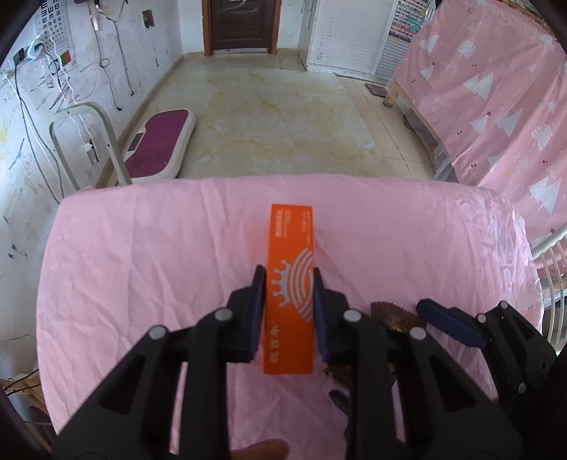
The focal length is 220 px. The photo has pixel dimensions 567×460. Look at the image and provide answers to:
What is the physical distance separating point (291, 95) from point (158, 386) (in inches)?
74.53

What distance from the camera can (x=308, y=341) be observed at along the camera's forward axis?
9.2 cm

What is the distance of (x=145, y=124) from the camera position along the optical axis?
1096mm

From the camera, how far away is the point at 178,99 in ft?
4.761

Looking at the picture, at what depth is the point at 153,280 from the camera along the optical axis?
4.49 inches

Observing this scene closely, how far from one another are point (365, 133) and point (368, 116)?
283mm

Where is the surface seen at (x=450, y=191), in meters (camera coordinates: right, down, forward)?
(0.168, -0.033, 0.176)

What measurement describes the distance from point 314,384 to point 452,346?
0.355 ft

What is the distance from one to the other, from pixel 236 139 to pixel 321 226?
1.267 meters

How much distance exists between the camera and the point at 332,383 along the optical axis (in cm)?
9.9

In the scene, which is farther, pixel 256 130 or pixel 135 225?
pixel 256 130

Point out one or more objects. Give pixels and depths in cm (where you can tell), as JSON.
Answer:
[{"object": "orange carton", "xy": [291, 234], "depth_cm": 11.6}, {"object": "pink patterned cloth", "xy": [496, 106]}, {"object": "wrapper", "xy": [390, 311], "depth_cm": 11.1}, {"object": "purple-topped platform", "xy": [156, 145], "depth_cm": 100.2}, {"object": "pink-covered table", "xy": [142, 265], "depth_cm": 11.7}, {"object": "white wire rack", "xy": [549, 269]}]

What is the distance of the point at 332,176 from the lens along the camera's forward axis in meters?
0.171

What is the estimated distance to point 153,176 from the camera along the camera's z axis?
0.904m

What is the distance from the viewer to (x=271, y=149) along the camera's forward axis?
1.243 meters

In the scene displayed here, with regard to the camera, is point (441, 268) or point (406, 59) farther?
point (406, 59)

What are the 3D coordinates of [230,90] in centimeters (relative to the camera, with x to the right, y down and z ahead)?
(-47.1, -112.0, 155.6)

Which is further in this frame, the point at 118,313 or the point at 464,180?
the point at 464,180
